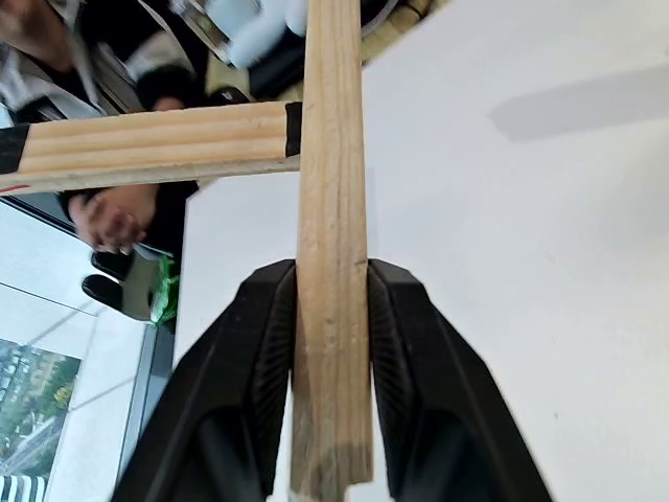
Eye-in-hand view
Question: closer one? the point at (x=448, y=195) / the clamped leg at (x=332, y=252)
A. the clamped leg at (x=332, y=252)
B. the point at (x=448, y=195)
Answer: A

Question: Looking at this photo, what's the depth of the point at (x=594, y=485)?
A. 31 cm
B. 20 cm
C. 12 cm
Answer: C

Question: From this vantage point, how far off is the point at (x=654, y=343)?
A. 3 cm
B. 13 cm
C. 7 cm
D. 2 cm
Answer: B

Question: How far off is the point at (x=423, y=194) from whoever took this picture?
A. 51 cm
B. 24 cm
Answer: B

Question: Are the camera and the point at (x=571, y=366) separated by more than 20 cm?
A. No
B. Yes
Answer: A

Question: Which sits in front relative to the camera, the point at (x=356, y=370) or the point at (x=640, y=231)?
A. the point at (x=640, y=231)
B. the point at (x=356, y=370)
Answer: B

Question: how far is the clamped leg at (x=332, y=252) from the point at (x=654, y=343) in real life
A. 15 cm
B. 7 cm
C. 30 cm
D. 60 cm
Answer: A

